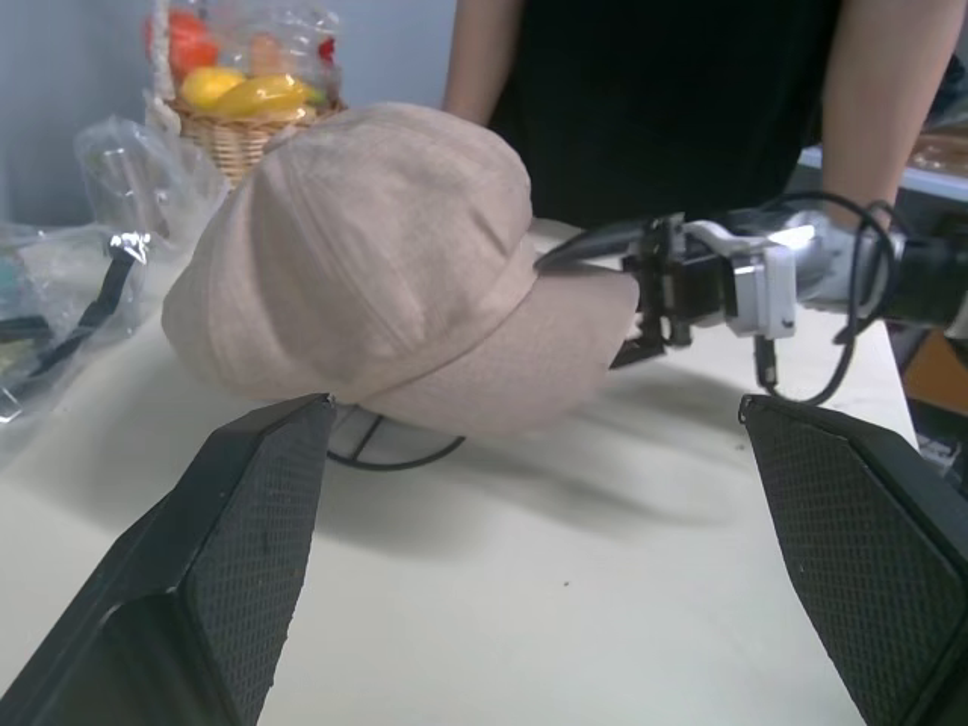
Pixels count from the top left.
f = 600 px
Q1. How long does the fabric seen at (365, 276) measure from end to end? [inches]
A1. 8.1

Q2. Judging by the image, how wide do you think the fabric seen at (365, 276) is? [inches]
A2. 5.8

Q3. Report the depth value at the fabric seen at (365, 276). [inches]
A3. 9.6

